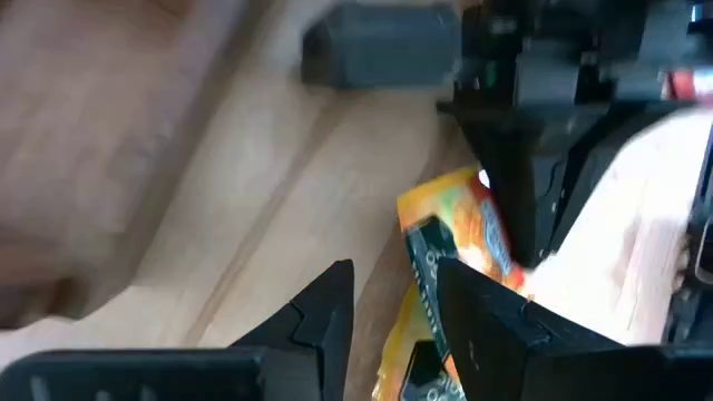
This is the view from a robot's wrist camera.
[request] Which of the spot at column 425, row 339 and the spot at column 104, row 309 is the camera farther from? Tell me briefly.
[reply] Farther: the spot at column 425, row 339
[request] Which of the spot at column 472, row 314 and the spot at column 472, row 100 is the camera farther from? Tell me briefly.
[reply] Farther: the spot at column 472, row 100
[request] Which of the spot at column 65, row 338 and the spot at column 644, row 74 is the camera farther from? Tell me briefly.
[reply] Farther: the spot at column 644, row 74
[request] The spot at column 145, row 144: less than 3.4 inches from camera?
[reply] No.
[request] Give me the direct distance from the spot at column 472, row 314 to the spot at column 472, row 100. A rough figure will do. Tell me briefly.
[reply] Roughly 3 inches in a straight line.
[request] I need the actual distance from the spot at column 425, row 339 to the spot at column 145, row 144, not the on-screen one. A rough figure will do. Tell me briefly.
[reply] About 5 inches.
